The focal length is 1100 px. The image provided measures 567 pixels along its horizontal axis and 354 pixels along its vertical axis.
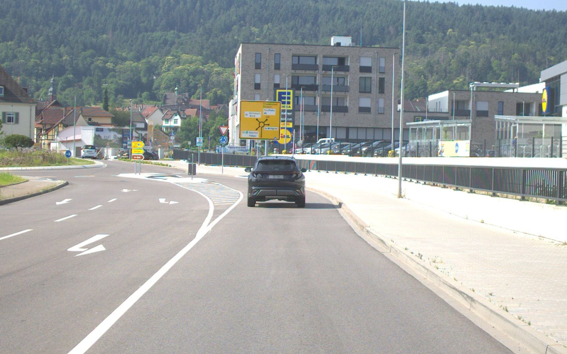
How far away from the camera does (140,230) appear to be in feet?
77.2

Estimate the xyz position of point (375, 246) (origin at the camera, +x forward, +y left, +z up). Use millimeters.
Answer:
(19882, -1674, -1252)

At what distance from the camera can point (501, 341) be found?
954 cm

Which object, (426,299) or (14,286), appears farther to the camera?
(14,286)

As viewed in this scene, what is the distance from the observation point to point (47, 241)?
20.6 metres

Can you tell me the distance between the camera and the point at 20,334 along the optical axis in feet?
31.7

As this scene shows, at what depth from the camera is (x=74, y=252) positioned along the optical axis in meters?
18.0

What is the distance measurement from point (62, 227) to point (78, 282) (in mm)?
11113

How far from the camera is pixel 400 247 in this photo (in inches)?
721

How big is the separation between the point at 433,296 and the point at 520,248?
19.7 ft

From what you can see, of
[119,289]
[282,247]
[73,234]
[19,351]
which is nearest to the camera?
[19,351]

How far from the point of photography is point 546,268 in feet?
49.2

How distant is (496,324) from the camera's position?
10.5m

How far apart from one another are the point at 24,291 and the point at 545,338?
6357 mm

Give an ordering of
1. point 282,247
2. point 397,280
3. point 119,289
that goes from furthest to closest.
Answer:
point 282,247
point 397,280
point 119,289

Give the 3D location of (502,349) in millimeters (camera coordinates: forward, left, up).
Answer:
(9127, -1823, -1420)

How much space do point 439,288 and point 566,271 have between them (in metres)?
2.15

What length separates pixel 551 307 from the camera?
427 inches

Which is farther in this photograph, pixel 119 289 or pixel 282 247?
pixel 282 247

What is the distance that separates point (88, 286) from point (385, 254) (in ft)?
20.6

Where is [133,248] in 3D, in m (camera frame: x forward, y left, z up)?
(19.14, 2.62, -1.24)

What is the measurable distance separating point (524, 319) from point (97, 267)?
730 centimetres

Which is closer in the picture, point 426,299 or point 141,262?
point 426,299
